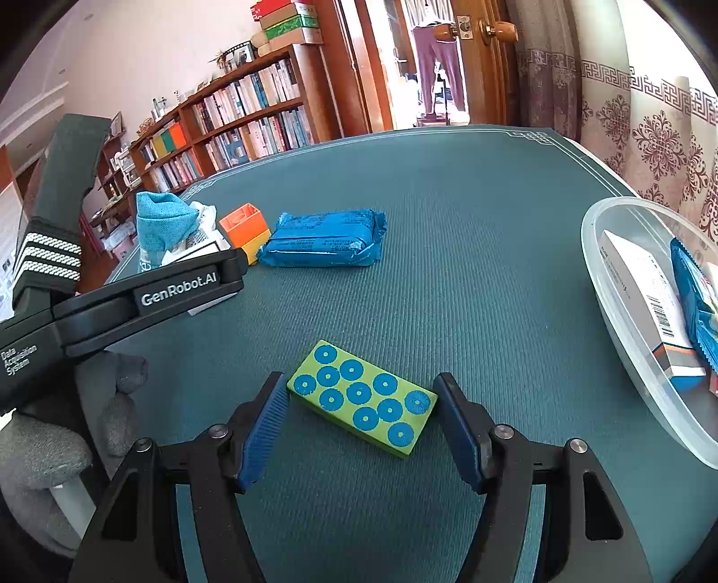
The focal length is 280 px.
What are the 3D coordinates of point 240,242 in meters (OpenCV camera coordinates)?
(-0.096, -0.050, 0.204)

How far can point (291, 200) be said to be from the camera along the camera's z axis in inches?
11.73

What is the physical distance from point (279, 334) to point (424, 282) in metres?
0.097

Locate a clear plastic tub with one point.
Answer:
(628, 323)

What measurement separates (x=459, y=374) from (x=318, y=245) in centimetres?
12.2

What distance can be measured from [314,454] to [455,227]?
0.186 meters

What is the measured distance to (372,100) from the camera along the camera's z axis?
1.134 metres

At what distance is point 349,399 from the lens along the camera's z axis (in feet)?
0.362

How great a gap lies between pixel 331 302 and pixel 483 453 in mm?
131

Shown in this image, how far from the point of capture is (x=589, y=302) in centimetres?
13.1

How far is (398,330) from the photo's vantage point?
152mm

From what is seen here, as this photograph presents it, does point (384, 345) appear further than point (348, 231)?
No

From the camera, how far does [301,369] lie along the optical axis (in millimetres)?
123

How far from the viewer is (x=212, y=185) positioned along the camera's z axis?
0.451m

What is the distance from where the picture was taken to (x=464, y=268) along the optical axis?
17.3 cm

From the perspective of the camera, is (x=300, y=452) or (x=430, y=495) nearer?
(x=430, y=495)

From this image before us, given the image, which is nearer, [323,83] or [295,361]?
[295,361]

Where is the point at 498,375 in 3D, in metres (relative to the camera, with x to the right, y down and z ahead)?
(0.068, 0.035, 0.120)
